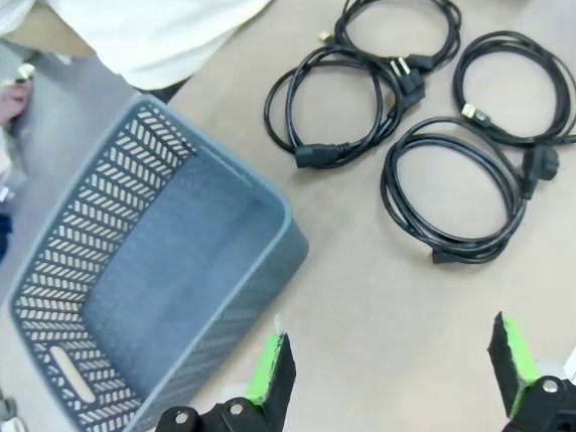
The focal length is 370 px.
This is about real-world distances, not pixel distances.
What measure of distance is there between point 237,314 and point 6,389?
224.3 centimetres

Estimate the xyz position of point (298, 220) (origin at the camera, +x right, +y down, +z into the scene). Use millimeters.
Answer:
(12, 4, 403)

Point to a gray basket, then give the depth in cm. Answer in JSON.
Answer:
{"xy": [279, 252], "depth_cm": 28.9}

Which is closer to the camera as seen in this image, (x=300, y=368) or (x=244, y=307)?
(x=244, y=307)

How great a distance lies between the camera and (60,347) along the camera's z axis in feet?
1.166

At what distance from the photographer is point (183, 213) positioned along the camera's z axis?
1.425 ft

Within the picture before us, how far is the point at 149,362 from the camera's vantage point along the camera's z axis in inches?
15.66

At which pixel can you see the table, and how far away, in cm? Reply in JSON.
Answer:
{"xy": [379, 285], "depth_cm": 36.2}

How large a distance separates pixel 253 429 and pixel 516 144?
399mm

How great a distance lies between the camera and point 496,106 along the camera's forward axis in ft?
1.232

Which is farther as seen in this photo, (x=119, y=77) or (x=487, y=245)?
(x=119, y=77)

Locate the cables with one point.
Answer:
[404, 78]

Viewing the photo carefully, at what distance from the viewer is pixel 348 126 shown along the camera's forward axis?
416mm

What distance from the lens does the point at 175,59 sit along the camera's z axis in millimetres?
501

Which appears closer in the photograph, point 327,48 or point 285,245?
point 285,245

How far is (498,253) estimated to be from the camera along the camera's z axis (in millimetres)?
326

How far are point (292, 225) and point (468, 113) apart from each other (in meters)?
0.239

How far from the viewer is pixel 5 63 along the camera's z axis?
2.311 meters

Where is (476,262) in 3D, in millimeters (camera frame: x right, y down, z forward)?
(186, 45, 325)
